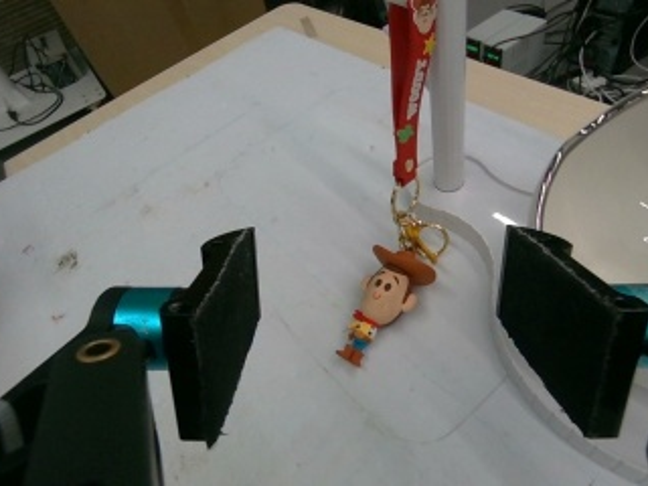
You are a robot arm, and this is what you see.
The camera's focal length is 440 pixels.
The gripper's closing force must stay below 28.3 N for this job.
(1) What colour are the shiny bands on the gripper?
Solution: Bright blue
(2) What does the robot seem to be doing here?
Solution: It seems to be reaching with an open gripper for a small figure on a keychain.
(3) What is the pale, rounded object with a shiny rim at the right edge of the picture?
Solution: It looks like a bowl or a similar round dish, partly out of view.
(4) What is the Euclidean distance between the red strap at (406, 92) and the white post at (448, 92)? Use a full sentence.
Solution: Measured point to point, the red strap at (406, 92) and the white post at (448, 92) are 33 mm apart.
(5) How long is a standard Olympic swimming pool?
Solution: 50 metres
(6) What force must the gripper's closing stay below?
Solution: The closing force must stay below 28.3 N.
